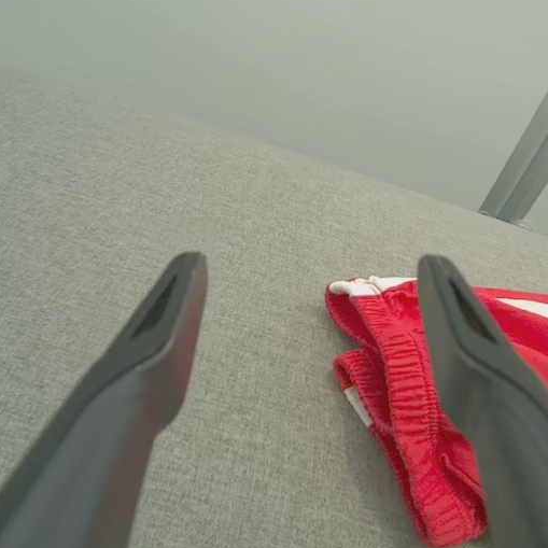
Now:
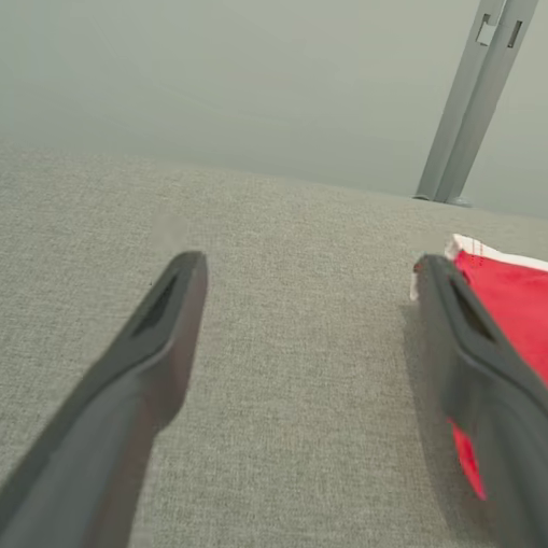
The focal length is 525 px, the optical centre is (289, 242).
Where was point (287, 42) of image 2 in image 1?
[382, 37]
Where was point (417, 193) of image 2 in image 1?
[481, 207]
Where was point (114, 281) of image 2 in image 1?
[205, 249]
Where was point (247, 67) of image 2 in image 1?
[336, 55]
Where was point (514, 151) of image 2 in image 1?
out of view
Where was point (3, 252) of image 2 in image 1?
[104, 203]
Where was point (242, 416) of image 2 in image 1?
[318, 400]
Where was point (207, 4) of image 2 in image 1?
out of view
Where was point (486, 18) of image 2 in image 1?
out of view
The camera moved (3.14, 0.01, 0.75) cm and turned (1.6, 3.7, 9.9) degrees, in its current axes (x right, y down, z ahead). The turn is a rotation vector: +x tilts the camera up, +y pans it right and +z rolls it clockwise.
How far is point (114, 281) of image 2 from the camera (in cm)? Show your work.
In image 1: (205, 249)
Lens distortion: small
With the camera's turn undone = (205, 249) rotated by (-1.6, -3.7, -9.9) degrees = (174, 281)
Parallax in x = 174 − 114 = 60 px
Pixels from centre = 174 − 289 = -115 px
Depth = (focal length × move right − pixels from centre × move ahead) / parallax = (525 × 3.14 − (-115) × 0.75) / 60 = (1648.5 − (-86.25)) / 60 = 1734.75 / 60 = 28.9 cm
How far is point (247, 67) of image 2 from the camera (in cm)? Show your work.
In image 1: (336, 55)
Lens distortion: small
With the camera's turn undone = (336, 55) rotated by (-1.6, -3.7, -9.9) degrees = (271, 69)
Parallax in x = 271 − 247 = 24 px
Pixels from centre = 271 − 289 = -18 px
Depth = (focal length × move right − pixels from centre × move ahead) / parallax = (525 × 3.14 − (-18) × 0.75) / 24 = (1648.5 − (-13.5)) / 24 = 1662 / 24 = 69.2 cm
